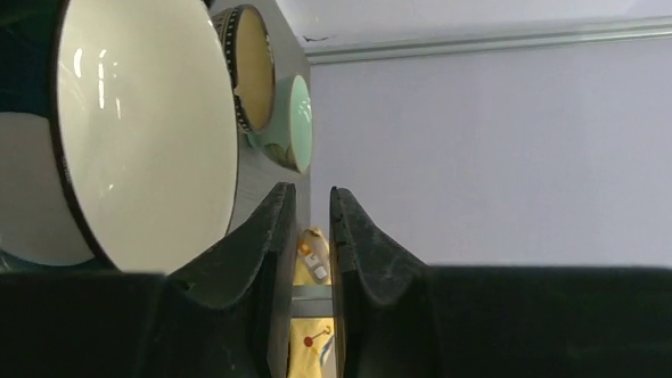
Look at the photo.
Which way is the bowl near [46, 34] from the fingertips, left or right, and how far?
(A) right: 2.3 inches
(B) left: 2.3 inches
(B) left: 2.3 inches

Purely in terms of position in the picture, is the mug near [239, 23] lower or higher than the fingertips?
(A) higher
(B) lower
(A) higher

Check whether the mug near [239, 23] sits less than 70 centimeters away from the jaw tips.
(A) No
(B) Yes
(B) Yes

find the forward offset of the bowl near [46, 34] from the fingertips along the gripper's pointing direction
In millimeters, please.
5 millimeters

